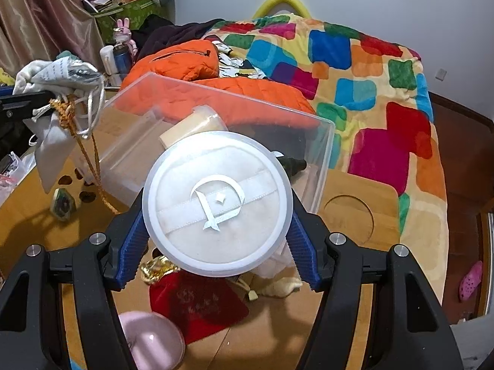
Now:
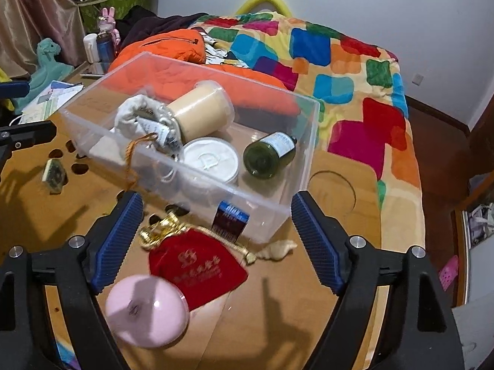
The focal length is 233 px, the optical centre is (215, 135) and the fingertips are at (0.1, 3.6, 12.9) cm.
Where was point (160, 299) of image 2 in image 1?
[154, 336]
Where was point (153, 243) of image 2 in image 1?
[153, 279]
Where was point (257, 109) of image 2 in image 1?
[272, 125]
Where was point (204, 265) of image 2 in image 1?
[203, 303]
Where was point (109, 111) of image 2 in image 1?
[118, 134]
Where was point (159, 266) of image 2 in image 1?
[158, 302]
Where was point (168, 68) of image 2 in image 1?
[178, 86]
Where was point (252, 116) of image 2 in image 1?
[267, 132]
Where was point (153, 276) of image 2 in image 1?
[151, 312]
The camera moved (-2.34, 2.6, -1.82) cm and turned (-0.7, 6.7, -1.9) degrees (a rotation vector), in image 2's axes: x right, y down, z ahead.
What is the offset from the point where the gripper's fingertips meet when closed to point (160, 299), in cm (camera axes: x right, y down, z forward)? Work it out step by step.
Same point in image 1: (154, 336)
Lens distortion: too large to triangulate
Estimated depth: about 12.8 cm
Right of the camera: about -3.7 cm
Down from the camera: about 11.3 cm
From the fingertips = (right, down, depth) - fingertips = (-3.7, 11.3, 12.8) - (0.1, 3.6, 12.9) = (-3.8, 7.7, -0.1) cm
Between the fingers? no
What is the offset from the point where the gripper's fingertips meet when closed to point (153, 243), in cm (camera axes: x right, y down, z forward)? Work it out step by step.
Same point in image 1: (153, 279)
Lens distortion: too large to triangulate
Estimated depth: about 18.2 cm
Right of the camera: about -5.3 cm
Down from the camera: about 9.5 cm
From the fingertips = (right, down, depth) - fingertips = (-5.3, 9.5, 18.2) - (0.1, 3.6, 12.9) = (-5.4, 5.9, 5.3) cm
Between the fingers? no
